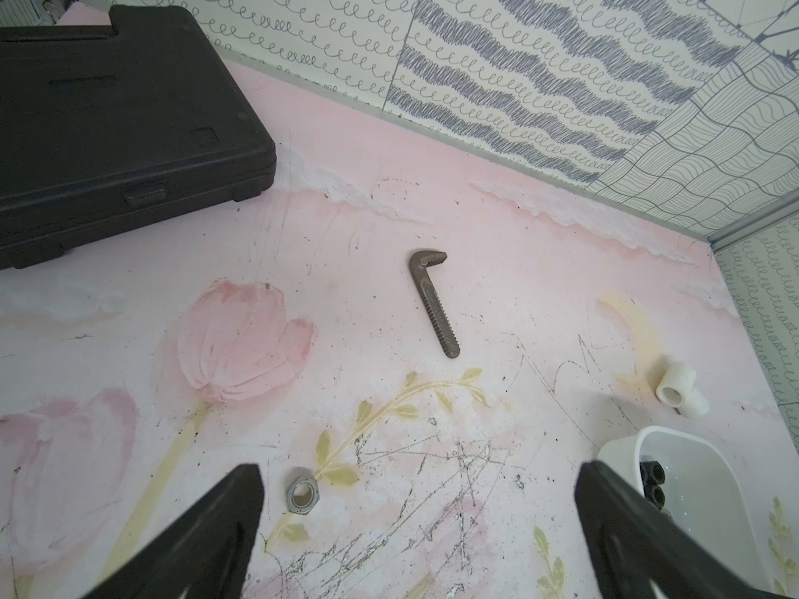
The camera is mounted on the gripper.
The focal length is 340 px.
In which lateral direction, left or right, does the black case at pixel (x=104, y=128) sit relative to the gripper? Use a full sentence.
Answer: The side of the gripper that the black case is on is the left.
How far does the hand have to reach forward to get level with the black case in mm? Use a full sentence.
Answer: The remaining forward travel before the fingers are even with the black case is 258 mm.
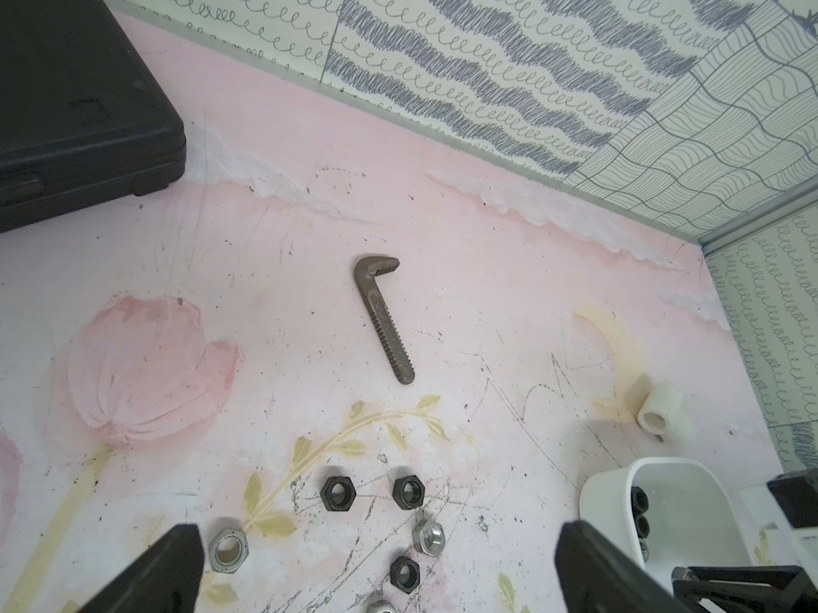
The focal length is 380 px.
In which lateral direction, left or right, does the black case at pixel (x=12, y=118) sit relative to the gripper? Use a full sentence.
Answer: The side of the gripper that the black case is on is the left.
How far does the hand have to reach forward to get level with the black case in mm? Use a full sentence.
Answer: The remaining forward travel before the fingers are even with the black case is 235 mm.
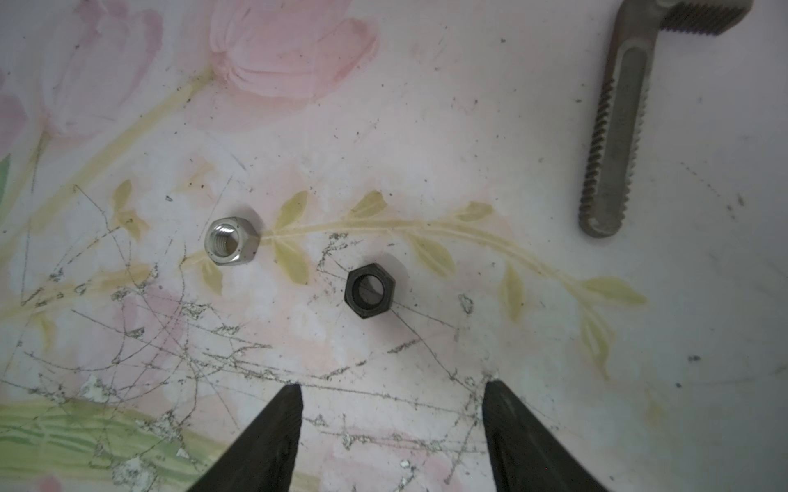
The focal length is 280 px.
In which lateral direction, left or right, does the silver nut at pixel (x=231, y=236) sit relative to the gripper? Use a full sentence.
Answer: The side of the gripper that the silver nut at pixel (x=231, y=236) is on is the left.
How far does the hand have to reach forward to get level with the silver nut at pixel (x=231, y=236) in mm? Use a full sentence.
Answer: The remaining forward travel before the fingers are even with the silver nut at pixel (x=231, y=236) is 78 mm.
